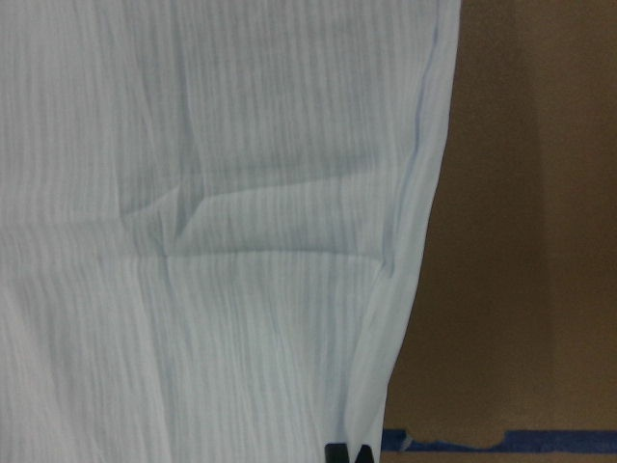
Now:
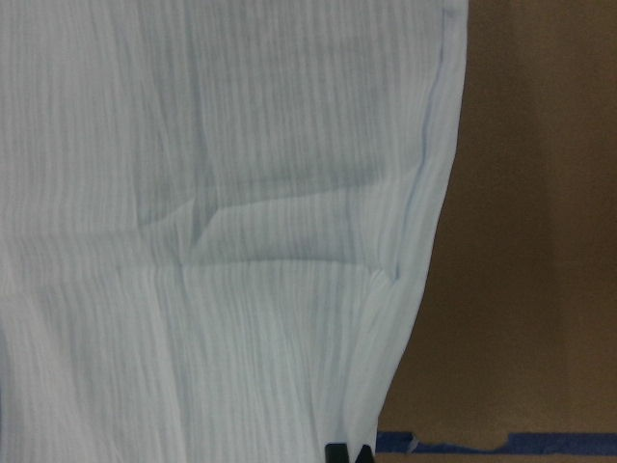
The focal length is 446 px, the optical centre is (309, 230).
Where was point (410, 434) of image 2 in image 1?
[403, 432]
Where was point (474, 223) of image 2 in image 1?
[471, 212]
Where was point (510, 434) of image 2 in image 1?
[506, 432]
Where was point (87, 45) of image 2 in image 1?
[67, 25]
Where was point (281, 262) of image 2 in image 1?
[270, 253]
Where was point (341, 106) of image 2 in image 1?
[333, 90]
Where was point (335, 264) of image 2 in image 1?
[326, 255]
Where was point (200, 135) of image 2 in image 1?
[185, 120]
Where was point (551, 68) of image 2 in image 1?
[551, 52]
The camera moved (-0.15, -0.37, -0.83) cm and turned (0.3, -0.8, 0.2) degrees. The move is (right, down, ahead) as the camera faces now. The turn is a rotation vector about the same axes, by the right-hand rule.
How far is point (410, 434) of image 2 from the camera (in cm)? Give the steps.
Same point in image 1: (403, 432)
Lens distortion: small
Corrected for the turn = (403, 432) rotated by (-0.3, 0.8, -0.2) degrees = (410, 435)
Parallax in y = 435 - 434 = 1 px, too small to triangulate
Depth ≈ 20.3 cm
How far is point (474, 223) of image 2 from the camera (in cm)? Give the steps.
Same point in image 1: (471, 212)
Lens distortion: small
Corrected for the turn = (471, 212) rotated by (-0.3, 0.8, -0.2) degrees = (478, 214)
Parallax in y = 214 - 223 = -9 px, too small to triangulate
Depth ≈ 19.6 cm
